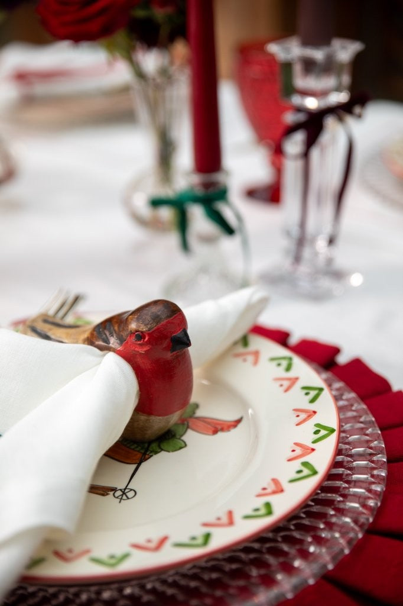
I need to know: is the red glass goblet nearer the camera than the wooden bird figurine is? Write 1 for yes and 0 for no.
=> 0
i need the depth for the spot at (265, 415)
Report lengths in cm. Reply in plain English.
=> It's 61.4 centimeters away.
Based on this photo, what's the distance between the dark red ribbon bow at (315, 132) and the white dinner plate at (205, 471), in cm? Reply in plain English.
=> Best guess: 30.7 centimeters.
